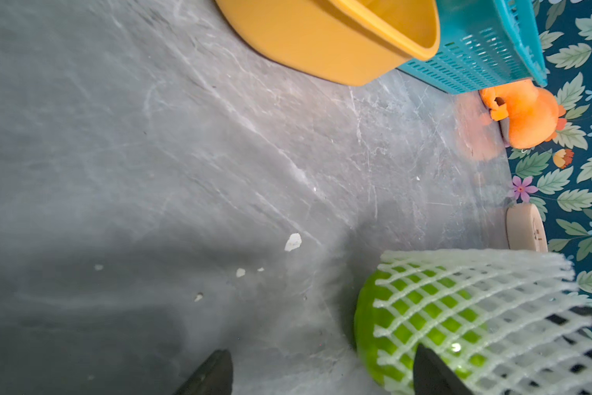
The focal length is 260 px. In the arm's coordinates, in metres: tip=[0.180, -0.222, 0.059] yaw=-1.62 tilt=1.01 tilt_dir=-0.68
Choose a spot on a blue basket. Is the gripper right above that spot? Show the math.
Blue basket: at (489, 52)
Where the gripper would land: (259, 344)
Error right in the image: about 0.180 m
Error up in the image: about 0.232 m
Image right, in the arm's axes = (cos(yaw), sin(yaw)) = (cos(-1.62), sin(-1.62)) = (-0.049, -0.999)
Image up, in the arm's axes = (-sin(yaw), cos(yaw)) = (0.999, -0.049)
Move = error right * image right + error up * image up = 0.180 * (-0.049, -0.999) + 0.232 * (0.999, -0.049) = (0.223, -0.191) m
Target = tip + move = (0.180, -0.222) + (0.223, -0.191) = (0.403, -0.413) m
Length of the move = sqrt(0.223^2 + (-0.191)^2) = 0.294 m
Lined up (within 0.02 m)? 0.294 >= 0.02, so no
